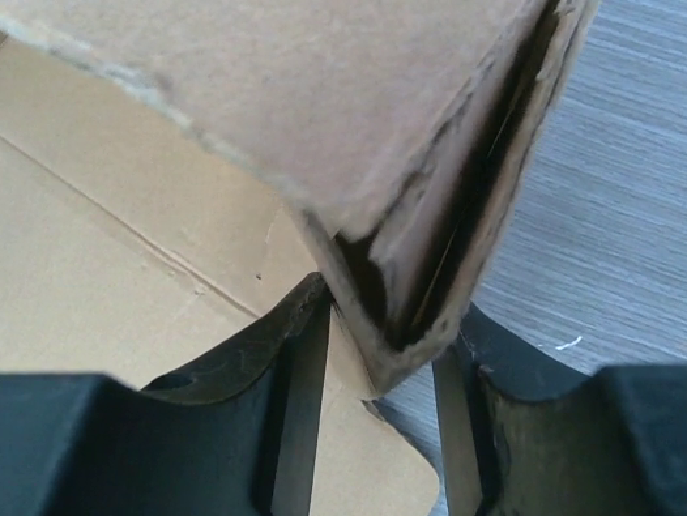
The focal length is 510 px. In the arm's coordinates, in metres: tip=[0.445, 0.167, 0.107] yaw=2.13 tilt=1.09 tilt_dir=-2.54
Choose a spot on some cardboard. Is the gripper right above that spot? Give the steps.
Cardboard: at (129, 250)
Where the gripper would land: (393, 300)
Offset right in the image ≈ -0.131 m
Offset up in the image ≈ 0.025 m
Image right, in the arm's axes = (cos(yaw), sin(yaw)) = (cos(2.13), sin(2.13)) = (-0.531, 0.848)
Image up, in the arm's axes = (-sin(yaw), cos(yaw)) = (-0.848, -0.531)
Move = offset right × image right + offset up × image up = -0.131 × (-0.531, 0.848) + 0.025 × (-0.848, -0.531) = (0.048, -0.124) m
Goal = tip + move = (0.445, 0.167) + (0.048, -0.124) = (0.493, 0.043) m
Distance to move = √(0.048² + (-0.124)²) = 0.133 m
Lined up (within 0.02 m)? 0.133 ≥ 0.02, so no
